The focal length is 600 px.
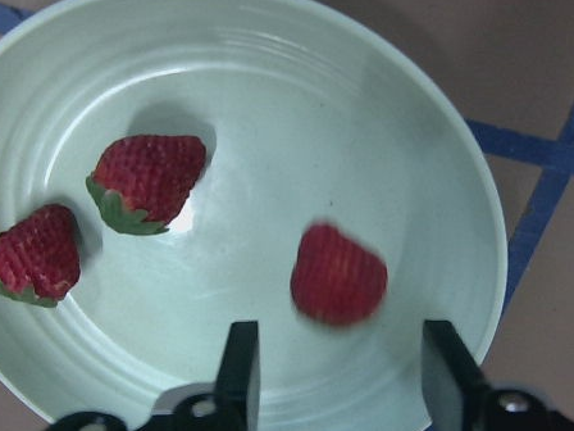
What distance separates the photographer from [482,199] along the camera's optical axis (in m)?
0.185

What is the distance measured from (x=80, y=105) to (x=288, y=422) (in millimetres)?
150

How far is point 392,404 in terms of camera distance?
233 millimetres

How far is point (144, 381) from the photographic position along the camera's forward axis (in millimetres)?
254

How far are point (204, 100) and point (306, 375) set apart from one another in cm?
11.9

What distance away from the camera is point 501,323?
234 millimetres

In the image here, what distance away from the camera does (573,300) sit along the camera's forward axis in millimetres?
225

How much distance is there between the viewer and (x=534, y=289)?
8.84 inches

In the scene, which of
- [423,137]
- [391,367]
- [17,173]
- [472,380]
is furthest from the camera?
[391,367]

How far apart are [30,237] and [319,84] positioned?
113 mm

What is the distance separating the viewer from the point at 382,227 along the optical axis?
0.213 metres

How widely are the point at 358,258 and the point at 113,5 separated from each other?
0.114 metres

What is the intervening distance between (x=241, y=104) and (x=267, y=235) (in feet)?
0.164

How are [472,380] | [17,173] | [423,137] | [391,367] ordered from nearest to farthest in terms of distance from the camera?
1. [472,380]
2. [423,137]
3. [17,173]
4. [391,367]

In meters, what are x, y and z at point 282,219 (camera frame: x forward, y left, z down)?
(0.216, 0.002, 0.002)

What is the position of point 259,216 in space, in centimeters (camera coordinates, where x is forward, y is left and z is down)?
(21.7, 1.0, 0.0)

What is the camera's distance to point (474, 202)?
0.617ft

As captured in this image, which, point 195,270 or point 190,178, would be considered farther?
point 195,270

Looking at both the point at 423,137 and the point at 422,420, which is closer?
the point at 423,137

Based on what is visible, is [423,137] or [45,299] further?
[45,299]

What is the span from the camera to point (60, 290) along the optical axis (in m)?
0.216

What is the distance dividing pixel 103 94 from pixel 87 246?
0.062 meters

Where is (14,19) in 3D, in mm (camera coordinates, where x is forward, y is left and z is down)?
(198, 90, -65)
